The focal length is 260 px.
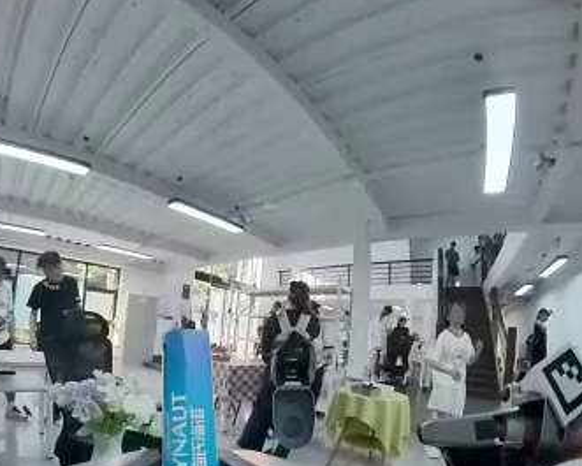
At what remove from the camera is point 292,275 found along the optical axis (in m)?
5.358

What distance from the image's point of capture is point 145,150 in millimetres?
2523

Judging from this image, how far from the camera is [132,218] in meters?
3.971

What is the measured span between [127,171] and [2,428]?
299.6 cm

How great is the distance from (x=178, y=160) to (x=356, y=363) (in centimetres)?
352.0

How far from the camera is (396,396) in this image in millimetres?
1904

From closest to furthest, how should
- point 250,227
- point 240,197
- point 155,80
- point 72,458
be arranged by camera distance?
point 72,458, point 155,80, point 240,197, point 250,227

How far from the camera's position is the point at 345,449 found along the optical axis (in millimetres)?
2212

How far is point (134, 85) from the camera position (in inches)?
70.29

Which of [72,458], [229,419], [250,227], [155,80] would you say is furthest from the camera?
[250,227]

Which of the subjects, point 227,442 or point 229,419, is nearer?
point 227,442

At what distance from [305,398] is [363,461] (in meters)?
1.121

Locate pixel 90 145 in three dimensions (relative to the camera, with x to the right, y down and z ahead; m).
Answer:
(-1.884, -1.037, 2.238)

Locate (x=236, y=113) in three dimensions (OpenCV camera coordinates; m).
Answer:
(-0.402, -1.023, 2.273)

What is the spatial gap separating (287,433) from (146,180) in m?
2.979

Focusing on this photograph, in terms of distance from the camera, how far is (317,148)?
2763mm

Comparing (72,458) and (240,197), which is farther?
(240,197)

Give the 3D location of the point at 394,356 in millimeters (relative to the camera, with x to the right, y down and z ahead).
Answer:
(2021, 2095, 4678)

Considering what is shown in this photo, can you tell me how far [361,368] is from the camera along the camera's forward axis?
11.848ft

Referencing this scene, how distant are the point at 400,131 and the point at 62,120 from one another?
115.60 inches

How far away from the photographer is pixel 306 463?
6.018 ft

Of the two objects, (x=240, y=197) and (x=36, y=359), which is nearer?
(x=36, y=359)

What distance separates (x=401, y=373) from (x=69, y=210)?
657.8 centimetres
